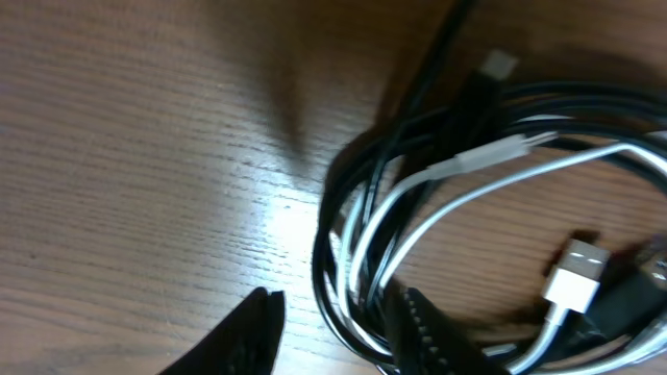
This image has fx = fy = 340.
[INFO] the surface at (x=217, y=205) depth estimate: 12.4cm
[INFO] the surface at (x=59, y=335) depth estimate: 15.8cm
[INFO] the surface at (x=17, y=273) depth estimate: 14.0cm
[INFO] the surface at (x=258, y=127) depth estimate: 11.0cm
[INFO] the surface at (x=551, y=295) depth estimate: 12.9cm
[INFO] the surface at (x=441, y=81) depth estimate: 10.3cm
